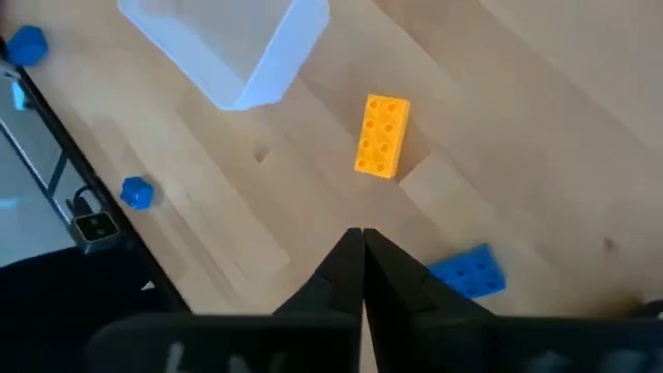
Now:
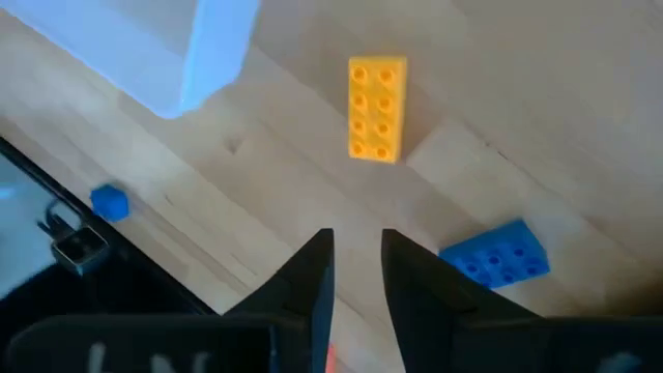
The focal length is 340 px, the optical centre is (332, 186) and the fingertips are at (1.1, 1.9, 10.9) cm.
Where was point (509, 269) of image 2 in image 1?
[471, 283]
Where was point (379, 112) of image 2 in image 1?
[383, 135]
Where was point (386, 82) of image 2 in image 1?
[392, 113]
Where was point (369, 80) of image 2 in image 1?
[380, 110]
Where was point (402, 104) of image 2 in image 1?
[402, 133]
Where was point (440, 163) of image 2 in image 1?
[426, 187]
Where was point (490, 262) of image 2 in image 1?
[457, 275]
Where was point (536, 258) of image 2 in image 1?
[494, 274]
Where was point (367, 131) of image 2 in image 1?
[372, 149]
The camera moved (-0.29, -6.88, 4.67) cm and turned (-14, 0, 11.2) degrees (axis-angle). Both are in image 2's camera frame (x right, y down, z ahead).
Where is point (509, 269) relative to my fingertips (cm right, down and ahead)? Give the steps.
In image 1: (471, 283)
Lens distortion: small
With the camera's turn undone = (471, 283) rotated by (14, 0, -11.2) degrees = (475, 170)
Disparity in y = 170 - 269 = -99 px
Pixels from centre = 170 - 186 = -16 px
Depth = (focal length * move down - pixels from centre * move ahead) / disparity = (340 * (-6.88) - (-16) * 4.67) / (-99) = (-2339.2 - (-74.72)) / (-99) = -2264.48 / (-99) = 22.9 cm
Right of the camera = (x - centre x) * depth / focal length = (509 - 332) * 22.9 / 340 = 11.9 cm
Down from the camera = (y - centre y) * depth / focal length = (269 - 186) * 22.9 / 340 = 5.6 cm
From the fingertips = (right, down, depth) - fingertips = (11.9, 5.6, 22.9) - (1.1, 1.9, 10.9) = (10.8, 3.7, 12.0) cm
Between the fingers? no
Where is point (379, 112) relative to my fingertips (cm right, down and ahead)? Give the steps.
In image 1: (383, 135)
Lens distortion: small
With the camera's turn undone = (383, 135) rotated by (14, 0, -11.2) degrees = (367, 36)
Disparity in y = 36 - 112 = -76 px
Pixels from centre = 36 - 186 = -150 px
Depth = (focal length * move down - pixels from centre * move ahead) / disparity = (340 * (-6.88) - (-150) * 4.67) / (-76) = (-2339.2 - (-700.5)) / (-76) = -1638.7 / (-76) = 21.6 cm
Right of the camera = (x - centre x) * depth / focal length = (379 - 332) * 21.6 / 340 = 3.0 cm
Down from the camera = (y - centre y) * depth / focal length = (112 - 186) * 21.6 / 340 = -4.7 cm
From the fingertips = (right, down, depth) - fingertips = (3.0, -4.7, 21.6) - (1.1, 1.9, 10.9) = (1.9, -6.6, 10.7) cm
Between the fingers? no
